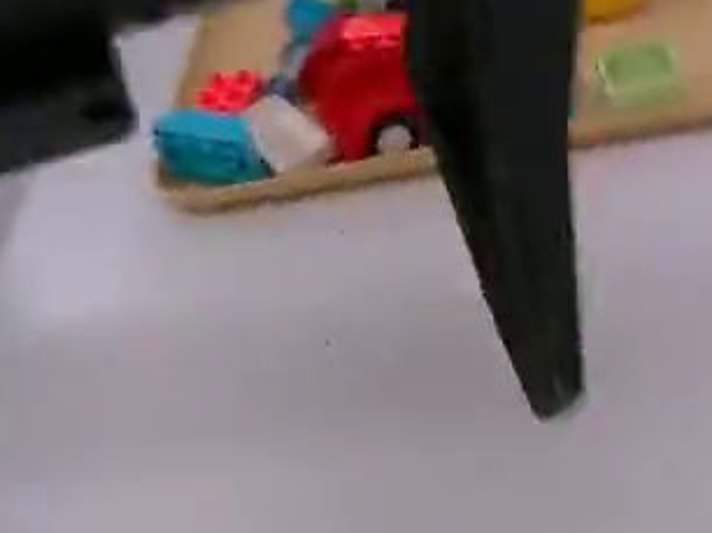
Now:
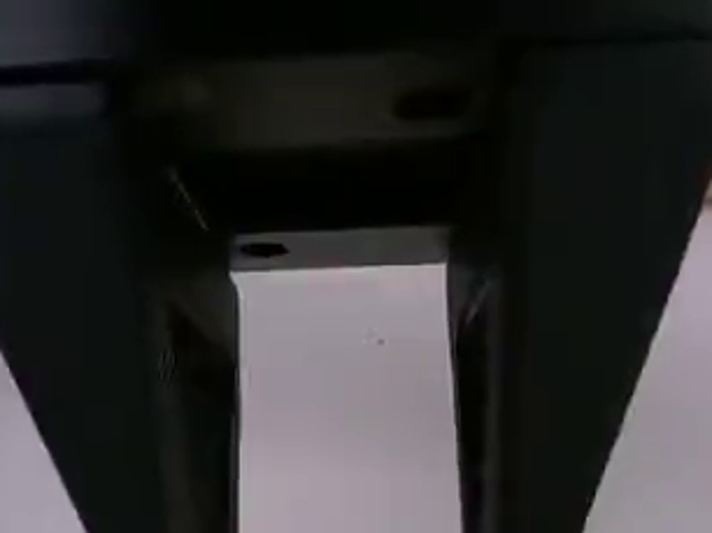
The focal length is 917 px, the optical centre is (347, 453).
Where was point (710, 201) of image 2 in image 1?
[604, 139]
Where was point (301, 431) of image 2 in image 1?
[260, 439]
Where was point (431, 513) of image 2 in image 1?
[392, 485]
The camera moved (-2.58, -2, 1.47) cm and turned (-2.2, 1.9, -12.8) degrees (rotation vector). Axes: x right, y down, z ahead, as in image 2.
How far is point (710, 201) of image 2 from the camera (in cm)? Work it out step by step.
Same point in image 1: (604, 139)
Lens distortion: small
Without the rotation = (604, 139) rotated by (2.2, -1.9, 12.8) degrees = (642, 165)
Shift in x = 642 - 710 = -68 px
Pixels from centre = 642 - 347 = 295 px
Depth = (focal length × move right - pixels from centre × move ahead) / shift = (917 × (-2.58) - 295 × 1.47) / (-68) = (-2365.86 - 433.65) / (-68) = -2799.51 / (-68) = 41.2 cm
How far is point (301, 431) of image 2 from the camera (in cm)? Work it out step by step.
Same point in image 1: (260, 439)
Lens distortion: small
Without the rotation = (260, 439) rotated by (2.2, -1.9, 12.8) degrees = (239, 381)
Shift in x = 239 - 301 = -62 px
Pixels from centre = 239 - 347 = -108 px
Depth = (focal length × move right - pixels from centre × move ahead) / shift = (917 × (-2.58) - (-108) × 1.47) / (-62) = (-2365.86 - (-158.76)) / (-62) = -2207.1 / (-62) = 35.6 cm
